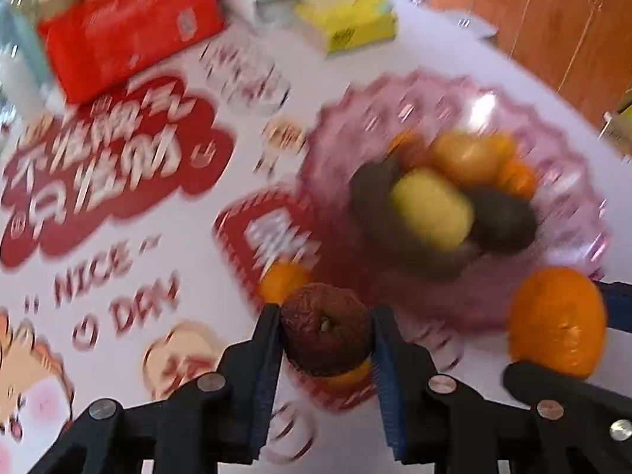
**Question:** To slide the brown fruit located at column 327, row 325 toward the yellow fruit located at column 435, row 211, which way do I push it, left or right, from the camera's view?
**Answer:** Right.

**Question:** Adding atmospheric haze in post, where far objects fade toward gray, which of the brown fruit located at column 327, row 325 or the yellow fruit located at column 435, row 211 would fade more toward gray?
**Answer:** The yellow fruit.

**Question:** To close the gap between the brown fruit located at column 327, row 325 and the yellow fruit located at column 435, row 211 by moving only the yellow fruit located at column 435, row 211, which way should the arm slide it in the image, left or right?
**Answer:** Left.

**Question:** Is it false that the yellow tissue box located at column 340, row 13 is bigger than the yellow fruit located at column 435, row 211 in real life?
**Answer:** No.

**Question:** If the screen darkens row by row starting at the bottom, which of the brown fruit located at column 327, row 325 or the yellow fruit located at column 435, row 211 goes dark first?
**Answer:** The brown fruit.

